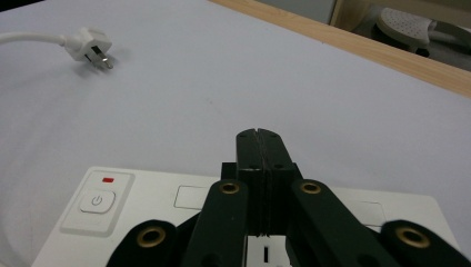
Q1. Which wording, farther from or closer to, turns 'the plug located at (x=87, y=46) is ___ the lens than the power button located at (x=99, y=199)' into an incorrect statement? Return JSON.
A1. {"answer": "closer to"}

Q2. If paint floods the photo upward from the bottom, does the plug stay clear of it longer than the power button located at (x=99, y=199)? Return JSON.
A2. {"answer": "yes"}

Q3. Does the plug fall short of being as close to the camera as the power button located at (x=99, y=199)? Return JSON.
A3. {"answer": "yes"}

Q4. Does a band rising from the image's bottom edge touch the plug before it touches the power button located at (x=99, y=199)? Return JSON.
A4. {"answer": "no"}

